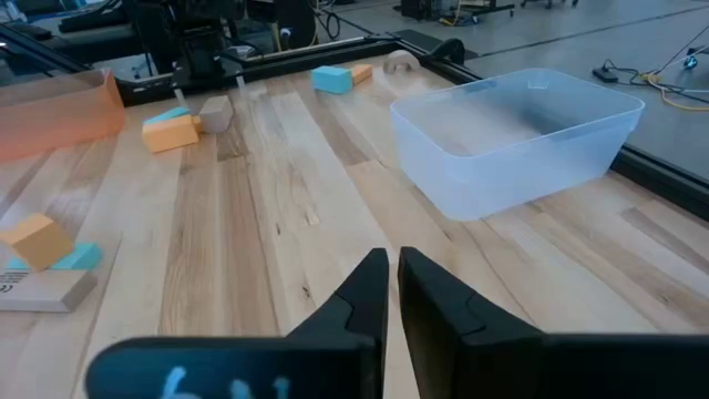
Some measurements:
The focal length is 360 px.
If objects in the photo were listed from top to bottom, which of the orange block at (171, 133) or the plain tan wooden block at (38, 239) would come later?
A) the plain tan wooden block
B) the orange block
A) the plain tan wooden block
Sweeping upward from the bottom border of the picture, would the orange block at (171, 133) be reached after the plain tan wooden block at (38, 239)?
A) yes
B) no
A) yes
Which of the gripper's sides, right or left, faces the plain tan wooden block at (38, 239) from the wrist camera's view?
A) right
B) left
B) left
